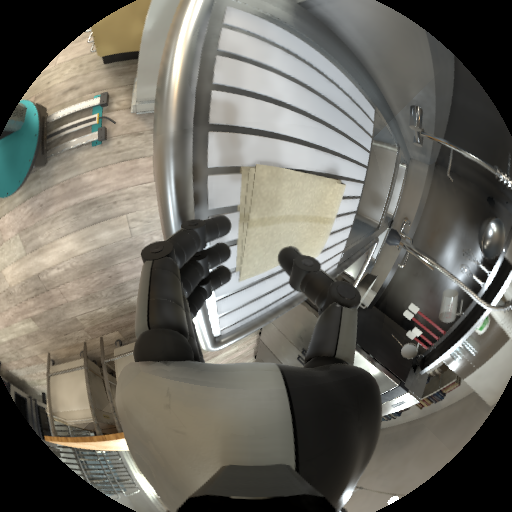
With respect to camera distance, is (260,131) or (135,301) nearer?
(260,131)

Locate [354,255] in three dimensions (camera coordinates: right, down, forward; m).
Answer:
(0.355, -0.002, 0.543)

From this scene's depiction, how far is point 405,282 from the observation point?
1.040 metres

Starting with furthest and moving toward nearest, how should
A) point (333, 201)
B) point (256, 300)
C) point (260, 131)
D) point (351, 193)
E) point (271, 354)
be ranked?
point (271, 354) → point (351, 193) → point (256, 300) → point (333, 201) → point (260, 131)

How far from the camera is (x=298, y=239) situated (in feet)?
0.851

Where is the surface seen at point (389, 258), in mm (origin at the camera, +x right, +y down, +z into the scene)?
(1098, 21, 1101)

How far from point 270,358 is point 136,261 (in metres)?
2.381

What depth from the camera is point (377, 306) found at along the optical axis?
4.309 ft

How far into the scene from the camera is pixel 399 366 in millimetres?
839

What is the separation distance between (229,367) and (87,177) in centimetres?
109.3

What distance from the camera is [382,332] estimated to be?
3.792 feet

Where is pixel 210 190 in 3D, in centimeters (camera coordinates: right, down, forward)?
(-4.1, -5.9, 14.2)

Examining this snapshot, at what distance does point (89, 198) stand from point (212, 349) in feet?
3.302

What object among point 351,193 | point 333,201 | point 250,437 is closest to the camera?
point 250,437

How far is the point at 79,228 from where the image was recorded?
588 mm

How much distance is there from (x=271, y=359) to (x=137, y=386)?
112.23 inches

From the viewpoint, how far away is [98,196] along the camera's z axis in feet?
1.979

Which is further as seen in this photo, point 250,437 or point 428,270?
point 428,270

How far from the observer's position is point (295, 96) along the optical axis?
129mm

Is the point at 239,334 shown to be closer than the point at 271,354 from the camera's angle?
Yes

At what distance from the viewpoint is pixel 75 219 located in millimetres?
550

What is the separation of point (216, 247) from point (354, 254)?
0.575 meters

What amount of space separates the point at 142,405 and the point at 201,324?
19.8 cm
